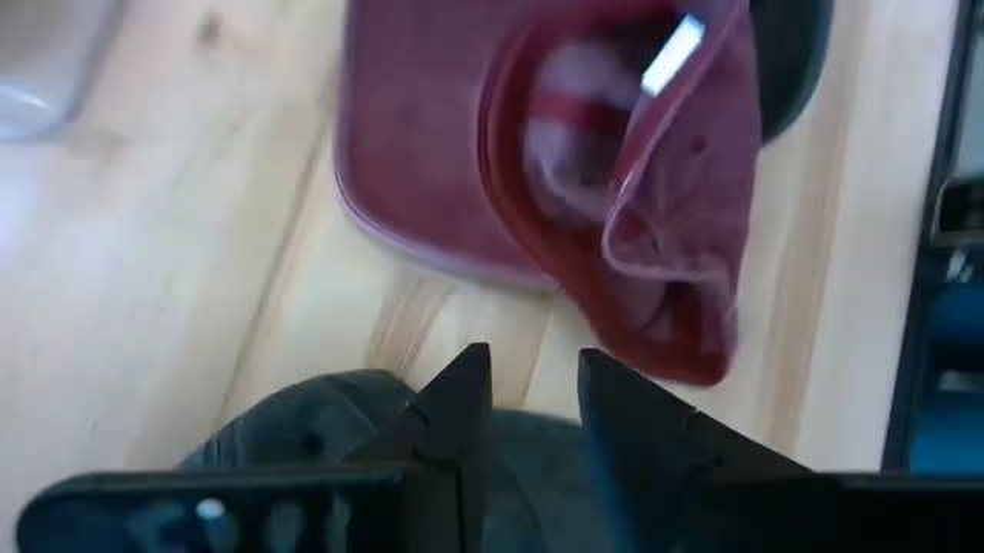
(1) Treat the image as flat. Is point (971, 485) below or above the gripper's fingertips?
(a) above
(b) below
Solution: b
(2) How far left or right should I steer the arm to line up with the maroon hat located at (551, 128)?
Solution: 1.7 centimeters to the right
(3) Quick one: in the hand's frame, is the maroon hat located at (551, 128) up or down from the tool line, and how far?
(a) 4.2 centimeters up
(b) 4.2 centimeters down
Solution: a
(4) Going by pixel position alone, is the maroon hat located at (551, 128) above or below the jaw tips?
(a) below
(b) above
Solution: b
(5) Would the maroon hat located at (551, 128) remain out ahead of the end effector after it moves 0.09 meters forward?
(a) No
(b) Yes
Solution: b
